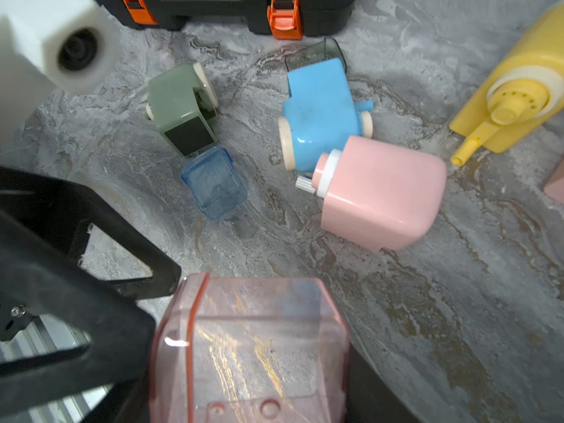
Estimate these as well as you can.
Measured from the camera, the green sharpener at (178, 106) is 0.225 metres away.
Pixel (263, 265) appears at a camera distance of 0.228 metres.
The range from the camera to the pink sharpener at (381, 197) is 0.160 metres.
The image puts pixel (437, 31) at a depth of 0.293 metres.
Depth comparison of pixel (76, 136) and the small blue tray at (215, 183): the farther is pixel (76, 136).
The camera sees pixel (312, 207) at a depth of 0.242 metres.
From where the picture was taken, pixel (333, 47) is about 0.302 metres away.
